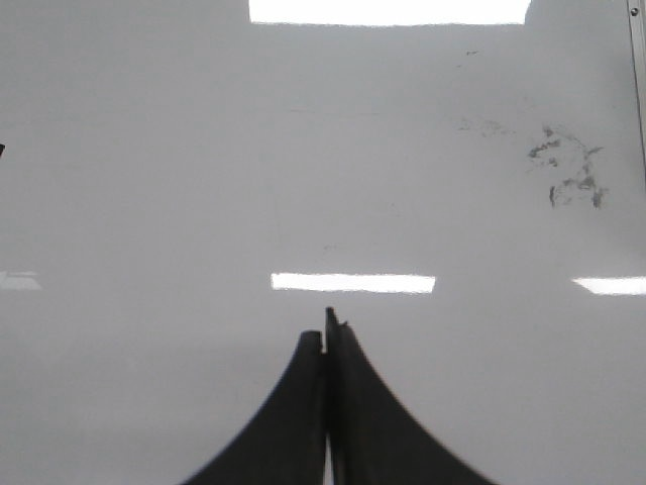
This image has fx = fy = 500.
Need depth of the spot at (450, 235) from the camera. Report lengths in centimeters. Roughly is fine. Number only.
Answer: 34
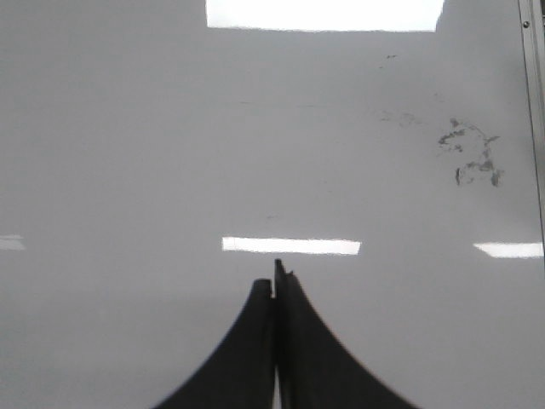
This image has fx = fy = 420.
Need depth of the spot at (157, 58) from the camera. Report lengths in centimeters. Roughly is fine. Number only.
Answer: 36
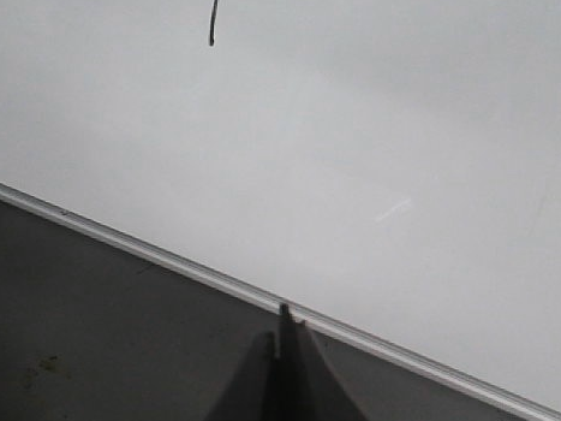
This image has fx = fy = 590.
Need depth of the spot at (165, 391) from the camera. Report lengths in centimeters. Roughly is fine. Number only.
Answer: 116
